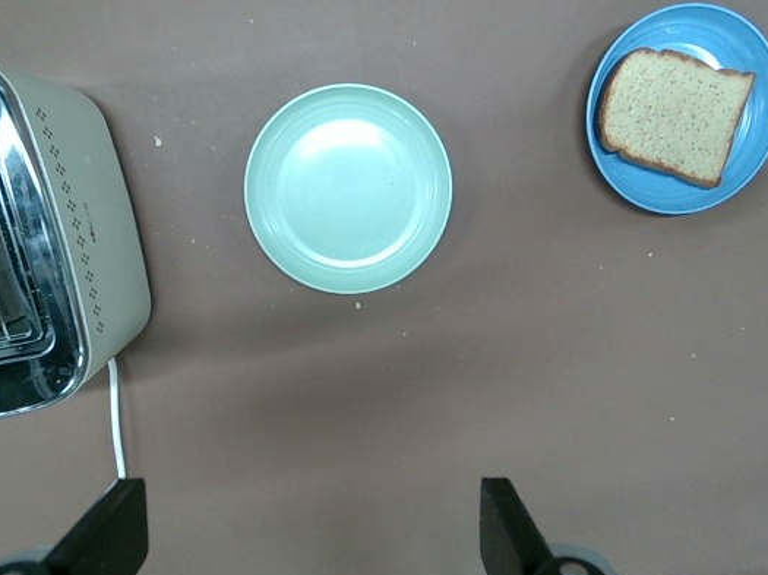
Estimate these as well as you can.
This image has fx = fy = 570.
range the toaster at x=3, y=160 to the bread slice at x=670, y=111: 575mm
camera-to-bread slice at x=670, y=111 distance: 549mm
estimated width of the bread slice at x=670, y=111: 139mm
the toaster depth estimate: 368mm
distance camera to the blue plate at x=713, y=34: 552mm
